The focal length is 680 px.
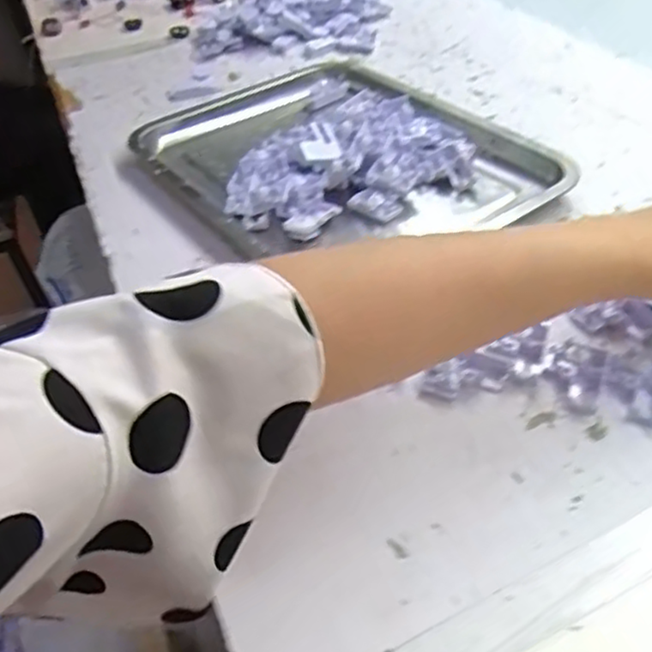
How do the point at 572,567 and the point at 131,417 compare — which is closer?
the point at 131,417

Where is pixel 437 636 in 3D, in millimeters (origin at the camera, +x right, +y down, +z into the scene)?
(50, 136, 301)

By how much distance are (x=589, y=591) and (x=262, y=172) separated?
0.389m

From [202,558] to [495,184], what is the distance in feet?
1.234

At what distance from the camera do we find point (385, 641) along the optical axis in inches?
11.85

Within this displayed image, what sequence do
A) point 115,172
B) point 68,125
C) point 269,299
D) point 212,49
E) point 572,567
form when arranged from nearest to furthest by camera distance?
point 269,299 → point 572,567 → point 115,172 → point 68,125 → point 212,49

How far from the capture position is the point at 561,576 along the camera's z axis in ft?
1.029

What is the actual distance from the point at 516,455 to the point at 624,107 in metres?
0.439

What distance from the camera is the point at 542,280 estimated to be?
31.0cm

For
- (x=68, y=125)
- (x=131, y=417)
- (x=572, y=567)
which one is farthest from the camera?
(x=68, y=125)

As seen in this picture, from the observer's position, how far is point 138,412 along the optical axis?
0.256m

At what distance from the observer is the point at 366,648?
30.0cm

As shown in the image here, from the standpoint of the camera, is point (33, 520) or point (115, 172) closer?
point (33, 520)

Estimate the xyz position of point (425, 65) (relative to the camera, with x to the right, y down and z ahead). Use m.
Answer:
(0.112, -0.292, 0.751)

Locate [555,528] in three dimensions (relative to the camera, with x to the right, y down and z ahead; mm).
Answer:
(113, 100, 331)

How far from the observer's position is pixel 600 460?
0.356m

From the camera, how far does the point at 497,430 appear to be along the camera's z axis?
37.7 centimetres

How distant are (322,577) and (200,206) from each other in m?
0.319

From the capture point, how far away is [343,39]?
0.806 m

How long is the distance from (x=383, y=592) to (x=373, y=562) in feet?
0.051

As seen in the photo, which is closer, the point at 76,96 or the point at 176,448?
the point at 176,448

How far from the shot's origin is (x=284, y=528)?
1.117 ft

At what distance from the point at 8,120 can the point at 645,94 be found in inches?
39.06
